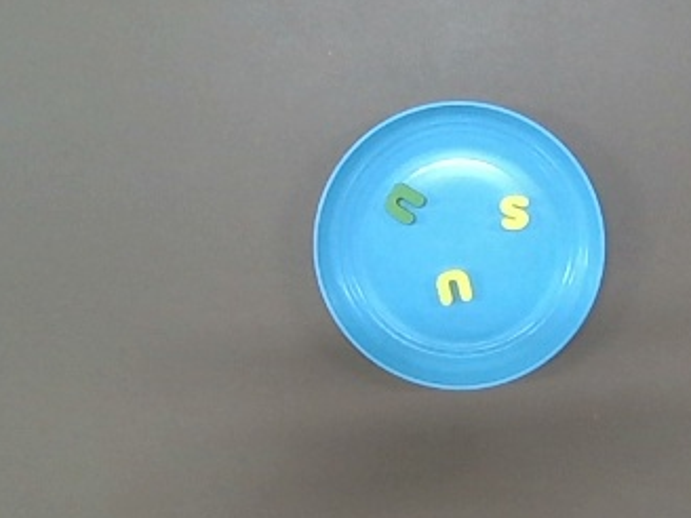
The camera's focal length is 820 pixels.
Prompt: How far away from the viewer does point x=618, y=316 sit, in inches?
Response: Estimated at 22.1 inches.

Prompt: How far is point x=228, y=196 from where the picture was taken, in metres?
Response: Around 0.592 metres.

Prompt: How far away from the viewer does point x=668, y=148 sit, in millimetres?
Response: It's about 541 millimetres away.

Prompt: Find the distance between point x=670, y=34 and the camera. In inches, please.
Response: 20.9 inches or so.

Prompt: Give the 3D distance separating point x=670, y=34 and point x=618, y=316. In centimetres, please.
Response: 19.9 centimetres

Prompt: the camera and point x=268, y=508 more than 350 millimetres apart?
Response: yes

